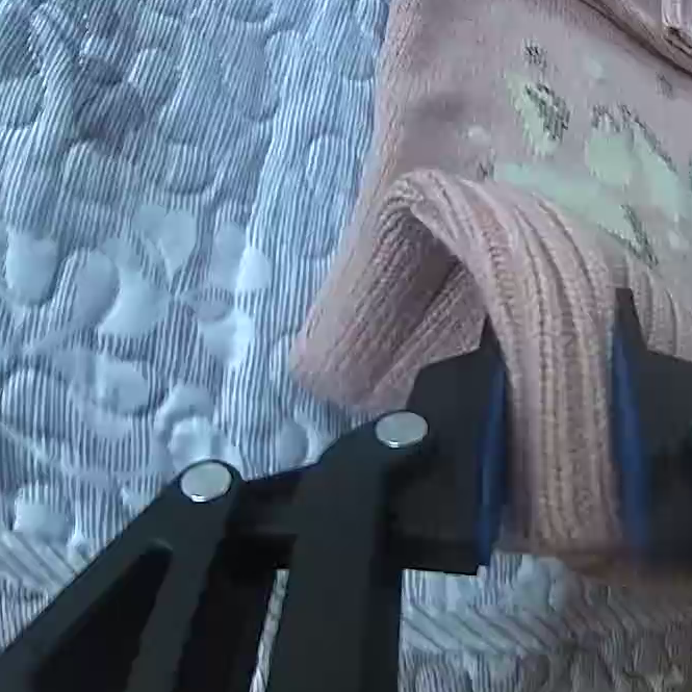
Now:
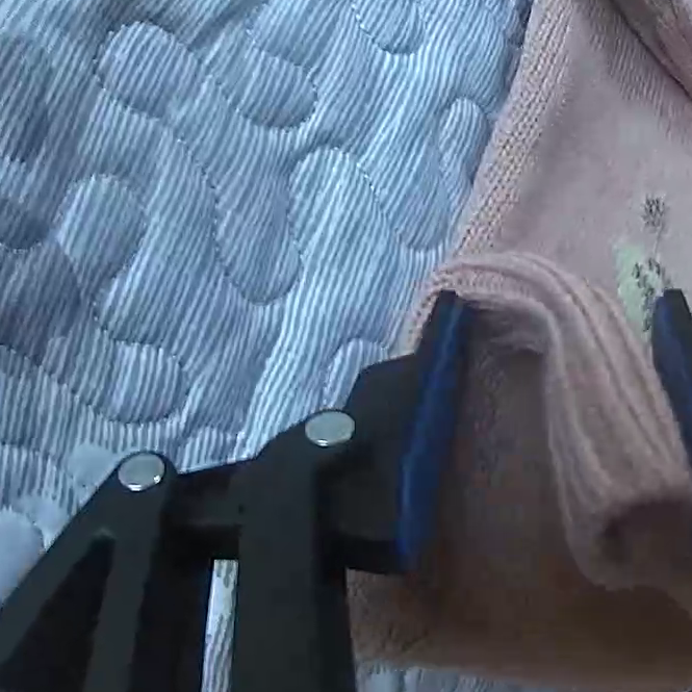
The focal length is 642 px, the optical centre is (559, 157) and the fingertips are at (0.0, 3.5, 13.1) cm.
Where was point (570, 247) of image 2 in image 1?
[463, 76]
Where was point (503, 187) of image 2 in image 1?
[402, 42]
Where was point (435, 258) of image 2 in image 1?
[368, 86]
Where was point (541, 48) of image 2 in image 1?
out of view
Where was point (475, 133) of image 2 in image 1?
[378, 12]
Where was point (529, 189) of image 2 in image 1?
[422, 41]
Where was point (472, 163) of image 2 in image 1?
[380, 29]
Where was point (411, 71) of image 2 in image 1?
out of view
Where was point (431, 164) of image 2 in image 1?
[352, 29]
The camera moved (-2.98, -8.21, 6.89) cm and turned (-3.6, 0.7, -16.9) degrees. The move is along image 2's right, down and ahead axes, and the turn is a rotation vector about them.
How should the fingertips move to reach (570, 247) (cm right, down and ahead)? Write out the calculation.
In image 1: (463, 76)
Lens distortion: small
With the camera's turn undone = (463, 76) rotated by (3.6, -0.7, 16.9) degrees = (488, 9)
Shift in y = 9 - 247 = -238 px
Pixels from centre = 9 - 157 = -148 px
Depth = (focal length * move down - pixels from centre * move ahead) / shift = (642 * (-8.21) - (-148) * 6.89) / (-238) = (-5270.82 - (-1019.72)) / (-238) = -4251.1 / (-238) = 17.9 cm
Right of the camera = (x - centre x) * depth / focal length = (570 - 559) * 17.9 / 642 = 0.3 cm
Down from the camera = (y - centre y) * depth / focal length = (247 - 157) * 17.9 / 642 = 2.5 cm
Offset = (right, down, depth) - fingertips = (0.3, 2.5, 17.9) - (0.0, 3.5, 13.1) = (0.3, -1.0, 4.8) cm
Would closing now pinch that exact spot? no
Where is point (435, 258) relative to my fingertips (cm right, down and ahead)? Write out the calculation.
In image 1: (368, 86)
Lens distortion: small
With the camera's turn undone = (368, 86) rotated by (3.6, -0.7, 16.9) degrees = (393, -10)
Shift in y = -10 - 258 = -268 px
Pixels from centre = -10 - 157 = -167 px
Depth = (focal length * move down - pixels from centre * move ahead) / shift = (642 * (-8.21) - (-167) * 6.89) / (-268) = (-5270.82 - (-1150.63)) / (-268) = -4120.19 / (-268) = 15.4 cm
Right of the camera = (x - centre x) * depth / focal length = (435 - 559) * 15.4 / 642 = -3.0 cm
Down from the camera = (y - centre y) * depth / focal length = (258 - 157) * 15.4 / 642 = 2.4 cm
Offset = (right, down, depth) - fingertips = (-3.0, 2.4, 15.4) - (0.0, 3.5, 13.1) = (-3.0, -1.1, 2.3) cm
Would closing now pinch that exact spot? no
